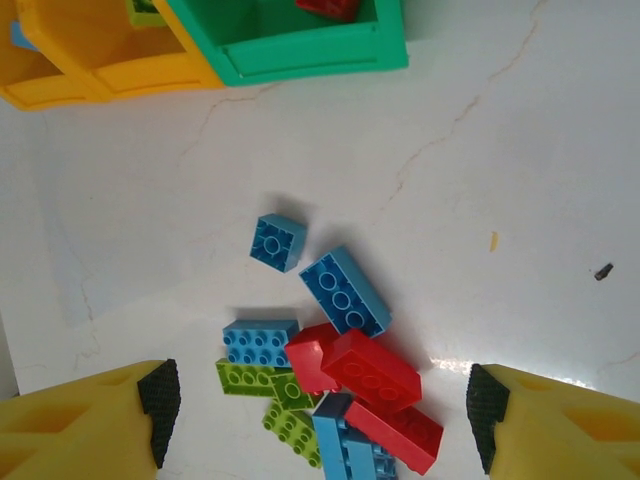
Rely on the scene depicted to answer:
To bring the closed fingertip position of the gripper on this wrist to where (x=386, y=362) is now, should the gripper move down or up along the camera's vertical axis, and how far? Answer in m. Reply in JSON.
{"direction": "down", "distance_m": 0.047}

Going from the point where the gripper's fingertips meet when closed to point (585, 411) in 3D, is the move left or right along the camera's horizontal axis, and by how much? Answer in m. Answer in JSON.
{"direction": "right", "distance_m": 0.047}

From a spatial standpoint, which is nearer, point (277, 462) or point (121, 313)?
point (277, 462)

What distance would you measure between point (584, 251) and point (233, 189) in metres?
0.241

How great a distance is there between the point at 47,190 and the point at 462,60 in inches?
16.95

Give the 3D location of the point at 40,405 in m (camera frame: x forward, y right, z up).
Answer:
(0.070, -0.050, -0.030)

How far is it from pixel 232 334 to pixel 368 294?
0.413 feet

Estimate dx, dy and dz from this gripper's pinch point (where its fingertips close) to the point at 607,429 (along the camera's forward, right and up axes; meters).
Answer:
(-0.025, 0.050, 0.000)

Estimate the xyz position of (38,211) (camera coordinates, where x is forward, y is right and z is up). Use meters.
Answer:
(0.441, -0.317, 0.032)

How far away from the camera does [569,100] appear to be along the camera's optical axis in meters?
0.205

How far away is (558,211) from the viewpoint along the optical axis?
0.716 ft

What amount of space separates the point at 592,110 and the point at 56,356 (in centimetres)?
59.9

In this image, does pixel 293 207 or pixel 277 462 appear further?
pixel 277 462

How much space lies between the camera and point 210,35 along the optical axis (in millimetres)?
226

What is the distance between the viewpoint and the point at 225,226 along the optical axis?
32.6cm

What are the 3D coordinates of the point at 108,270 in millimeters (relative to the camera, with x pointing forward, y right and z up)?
(408, -219, -32)

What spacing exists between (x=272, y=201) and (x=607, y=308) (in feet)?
0.734

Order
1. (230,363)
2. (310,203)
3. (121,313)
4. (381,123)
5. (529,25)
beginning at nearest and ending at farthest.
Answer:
(529,25)
(381,123)
(310,203)
(230,363)
(121,313)

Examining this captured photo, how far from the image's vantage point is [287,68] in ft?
0.766

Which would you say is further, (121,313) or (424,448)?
(121,313)

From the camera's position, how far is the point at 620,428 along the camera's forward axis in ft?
0.219

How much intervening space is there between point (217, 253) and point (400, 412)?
0.191 m

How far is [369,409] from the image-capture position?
267 millimetres

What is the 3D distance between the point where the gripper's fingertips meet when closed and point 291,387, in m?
0.231

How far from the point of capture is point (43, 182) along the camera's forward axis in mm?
425

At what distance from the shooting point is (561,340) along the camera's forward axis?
9.14 inches

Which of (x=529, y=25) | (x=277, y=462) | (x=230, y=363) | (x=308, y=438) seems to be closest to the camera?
(x=529, y=25)
